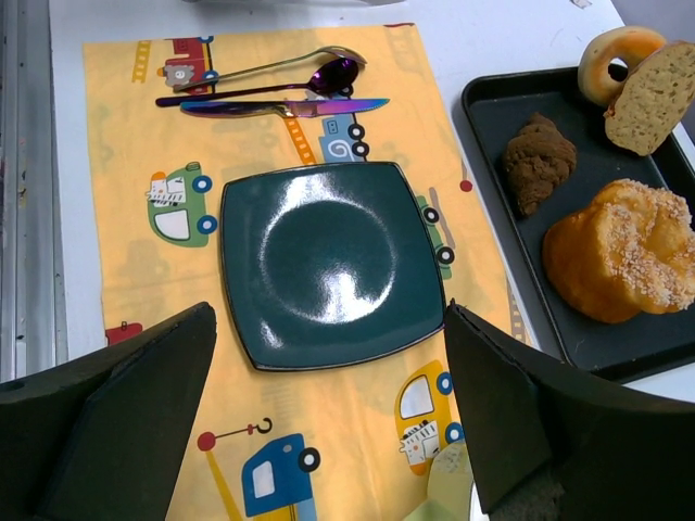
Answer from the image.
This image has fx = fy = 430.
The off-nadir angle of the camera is 22°.
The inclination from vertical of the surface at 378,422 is 88°.
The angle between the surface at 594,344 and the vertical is 90°.
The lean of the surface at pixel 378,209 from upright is 87°.
